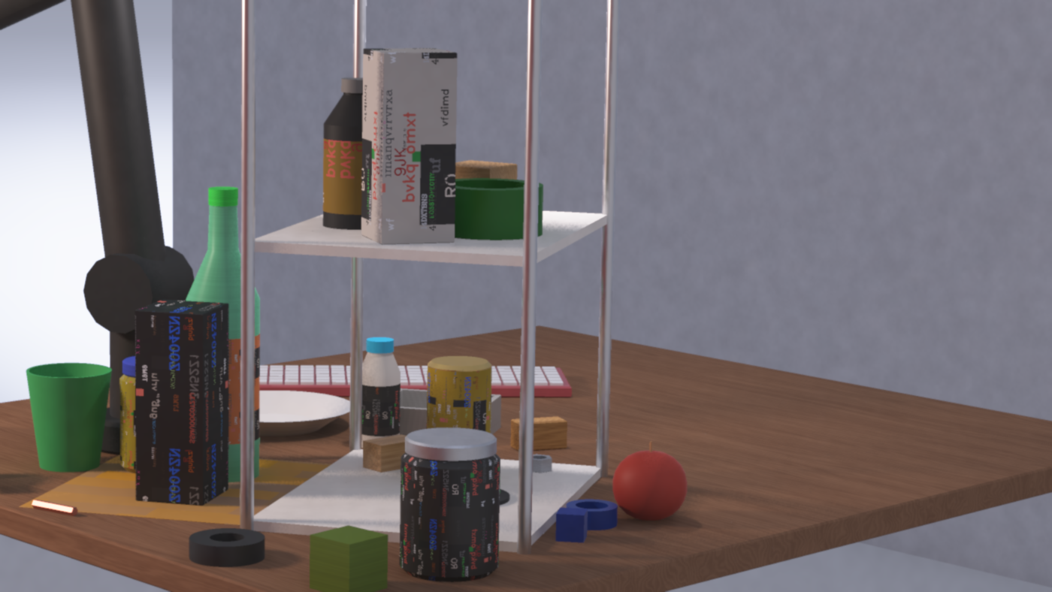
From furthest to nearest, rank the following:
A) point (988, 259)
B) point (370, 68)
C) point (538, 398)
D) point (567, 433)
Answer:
point (988, 259), point (538, 398), point (567, 433), point (370, 68)

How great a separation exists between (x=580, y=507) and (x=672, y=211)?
4122mm

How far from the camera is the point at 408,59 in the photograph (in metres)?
2.391

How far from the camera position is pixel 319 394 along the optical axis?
3010 mm

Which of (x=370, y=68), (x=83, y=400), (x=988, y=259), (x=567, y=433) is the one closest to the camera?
(x=370, y=68)

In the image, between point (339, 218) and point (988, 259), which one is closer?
point (339, 218)

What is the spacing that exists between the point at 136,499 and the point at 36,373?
0.764ft

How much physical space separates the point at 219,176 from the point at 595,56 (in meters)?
1.628

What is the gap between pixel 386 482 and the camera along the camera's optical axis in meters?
2.627

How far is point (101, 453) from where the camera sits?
2.718m

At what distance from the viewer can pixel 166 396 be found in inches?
100.08

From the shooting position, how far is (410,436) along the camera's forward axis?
2.306 m

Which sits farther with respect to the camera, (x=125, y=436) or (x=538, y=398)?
(x=538, y=398)

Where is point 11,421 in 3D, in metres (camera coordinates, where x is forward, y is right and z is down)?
(2.940, -0.588, 0.143)

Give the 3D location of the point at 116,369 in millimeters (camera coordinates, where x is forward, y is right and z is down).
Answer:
(2785, -443, 79)

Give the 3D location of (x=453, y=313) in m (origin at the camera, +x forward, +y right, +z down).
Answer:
(7.219, -0.203, 0.050)

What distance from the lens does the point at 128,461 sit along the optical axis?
2.683 meters

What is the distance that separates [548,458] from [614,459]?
13.3cm

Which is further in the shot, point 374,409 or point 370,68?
point 374,409

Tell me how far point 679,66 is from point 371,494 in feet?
13.394

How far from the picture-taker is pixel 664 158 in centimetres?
660.8

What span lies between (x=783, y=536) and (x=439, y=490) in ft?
1.308

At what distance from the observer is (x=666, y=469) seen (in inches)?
98.51
